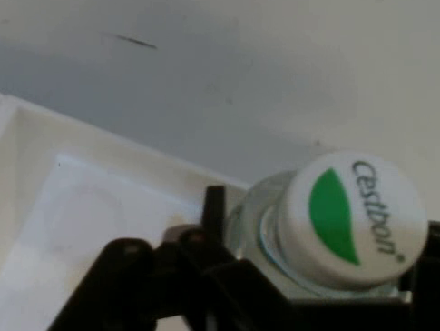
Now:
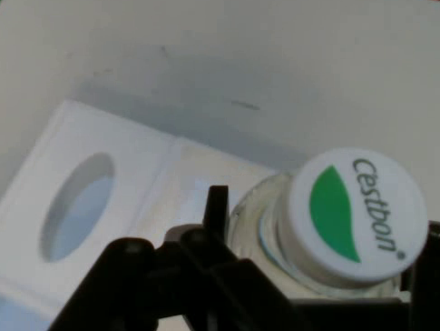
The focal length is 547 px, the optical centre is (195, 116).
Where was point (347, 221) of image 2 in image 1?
moved
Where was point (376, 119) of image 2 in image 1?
[310, 62]
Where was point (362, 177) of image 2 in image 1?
moved
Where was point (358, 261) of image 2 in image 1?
moved
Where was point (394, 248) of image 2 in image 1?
moved
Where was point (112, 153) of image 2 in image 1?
out of view
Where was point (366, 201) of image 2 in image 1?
moved
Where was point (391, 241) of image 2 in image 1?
moved
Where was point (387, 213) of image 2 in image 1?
moved
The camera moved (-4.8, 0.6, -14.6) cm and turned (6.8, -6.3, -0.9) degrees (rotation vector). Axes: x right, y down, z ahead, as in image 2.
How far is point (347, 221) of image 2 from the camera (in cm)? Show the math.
Same point in image 1: it moved, so can't triangulate
Depth by eye: about 12.4 cm
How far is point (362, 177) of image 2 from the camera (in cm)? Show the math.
Same point in image 1: it moved, so can't triangulate
Depth by eye: about 13.0 cm
